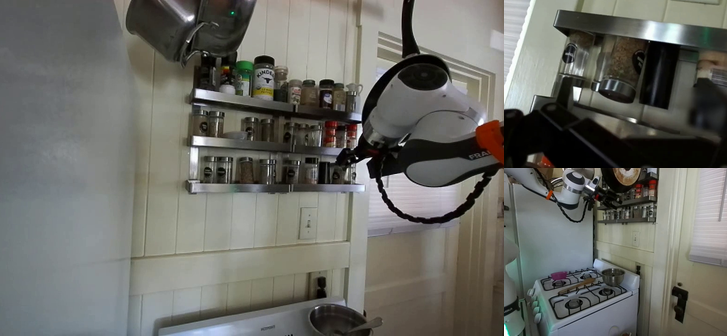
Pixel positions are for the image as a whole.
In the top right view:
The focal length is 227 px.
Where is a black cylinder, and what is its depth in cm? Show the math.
Position in the image: (660, 74)
Opposite edges: (644, 72), (673, 77)
Apparent span = √((673 − 644)² + (77 − 72)²) = 29 px
Physical span ≈ 3.7 cm
Distance from the camera = focal length × physical span / apparent span = 227 × 3.7 / 29 = 29.0 cm
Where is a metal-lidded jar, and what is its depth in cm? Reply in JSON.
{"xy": [625, 62], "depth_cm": 27.6}
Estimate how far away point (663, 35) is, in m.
0.270
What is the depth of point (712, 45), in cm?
25.1
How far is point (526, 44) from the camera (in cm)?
41.7
